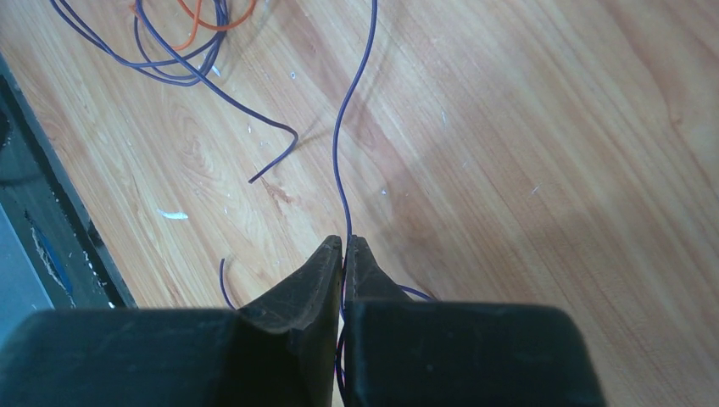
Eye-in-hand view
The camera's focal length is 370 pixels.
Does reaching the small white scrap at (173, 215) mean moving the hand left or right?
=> Left, that's it.
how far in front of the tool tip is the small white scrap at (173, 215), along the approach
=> Roughly 6.8 cm.
